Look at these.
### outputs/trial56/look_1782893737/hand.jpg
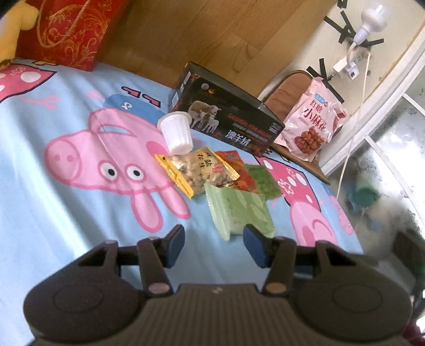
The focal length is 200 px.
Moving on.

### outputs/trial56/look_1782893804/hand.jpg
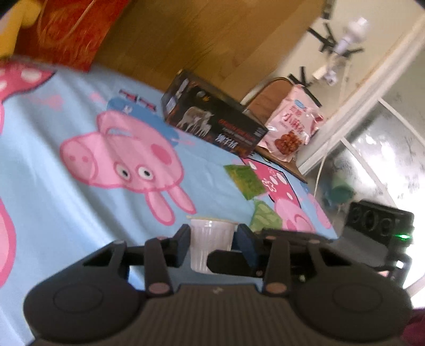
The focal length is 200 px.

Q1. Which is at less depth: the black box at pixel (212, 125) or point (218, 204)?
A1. Point (218, 204) sits closer.

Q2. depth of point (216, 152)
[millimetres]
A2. Around 358 millimetres.

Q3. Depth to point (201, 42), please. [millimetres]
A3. Roughly 384 millimetres from the viewpoint.

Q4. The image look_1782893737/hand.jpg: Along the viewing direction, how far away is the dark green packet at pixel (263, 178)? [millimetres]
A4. It's about 311 millimetres away.

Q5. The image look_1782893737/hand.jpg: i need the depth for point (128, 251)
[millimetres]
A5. Point (128, 251) sits about 87 millimetres away.

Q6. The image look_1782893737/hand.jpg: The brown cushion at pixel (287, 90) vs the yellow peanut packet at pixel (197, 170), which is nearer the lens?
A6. That's the yellow peanut packet.

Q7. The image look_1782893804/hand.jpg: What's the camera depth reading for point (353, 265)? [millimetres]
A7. Estimated at 63 millimetres.

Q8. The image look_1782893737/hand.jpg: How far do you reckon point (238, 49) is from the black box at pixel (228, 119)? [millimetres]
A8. Around 230 millimetres, point to point.

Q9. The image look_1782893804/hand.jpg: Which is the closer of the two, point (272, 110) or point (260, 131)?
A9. Point (260, 131), I think.

